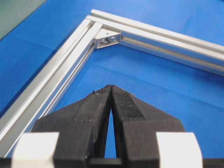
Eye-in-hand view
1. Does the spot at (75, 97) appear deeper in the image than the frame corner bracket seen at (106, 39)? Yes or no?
no
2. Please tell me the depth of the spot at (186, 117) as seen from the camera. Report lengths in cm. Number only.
25.2
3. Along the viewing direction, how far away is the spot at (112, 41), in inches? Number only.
12.3
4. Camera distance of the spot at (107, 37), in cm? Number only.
30.2
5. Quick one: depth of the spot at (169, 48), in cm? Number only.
29.8
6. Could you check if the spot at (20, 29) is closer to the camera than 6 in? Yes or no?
no
